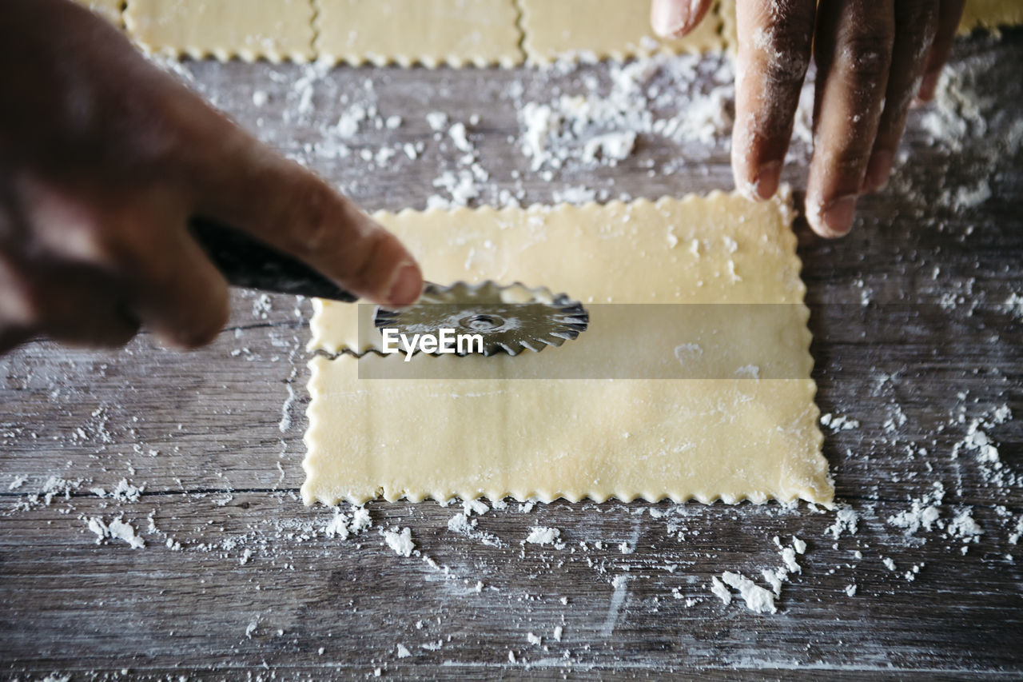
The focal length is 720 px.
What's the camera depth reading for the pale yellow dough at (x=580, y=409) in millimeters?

about 207 millimeters

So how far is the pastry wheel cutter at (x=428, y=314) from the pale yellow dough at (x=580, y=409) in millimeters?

about 52 millimeters

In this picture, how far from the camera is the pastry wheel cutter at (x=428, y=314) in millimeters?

about 190 millimeters

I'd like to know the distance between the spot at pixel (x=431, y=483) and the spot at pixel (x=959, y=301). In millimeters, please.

about 167 millimeters

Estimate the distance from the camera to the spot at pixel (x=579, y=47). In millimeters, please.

about 239 millimeters

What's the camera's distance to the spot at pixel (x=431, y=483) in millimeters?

about 205 millimeters

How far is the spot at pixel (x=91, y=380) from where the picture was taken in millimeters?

about 217 millimeters

